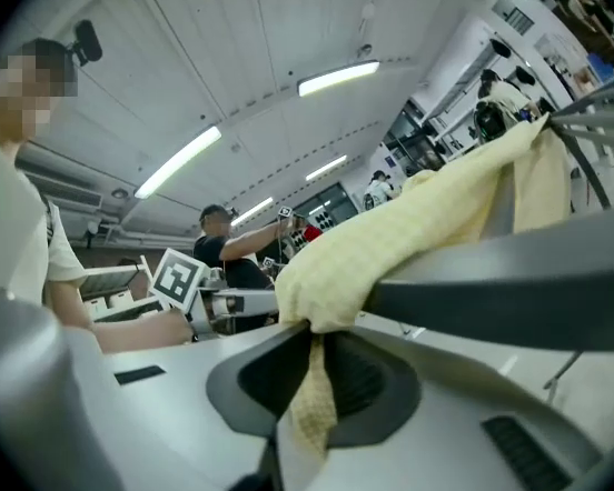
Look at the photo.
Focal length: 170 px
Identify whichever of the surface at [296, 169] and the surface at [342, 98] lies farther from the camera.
The surface at [296, 169].
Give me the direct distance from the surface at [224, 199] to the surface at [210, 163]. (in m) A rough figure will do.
Approx. 1.3 m.
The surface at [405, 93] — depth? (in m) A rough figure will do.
Approx. 2.6 m.
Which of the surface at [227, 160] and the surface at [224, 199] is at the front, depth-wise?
The surface at [227, 160].
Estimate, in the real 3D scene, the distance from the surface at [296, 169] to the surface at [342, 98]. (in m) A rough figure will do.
Approx. 2.0 m.
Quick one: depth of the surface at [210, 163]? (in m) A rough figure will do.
Approx. 2.3 m.
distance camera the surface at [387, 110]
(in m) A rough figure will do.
Approx. 3.2 m.
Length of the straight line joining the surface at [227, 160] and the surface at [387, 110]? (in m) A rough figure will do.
Approx. 3.9 m.
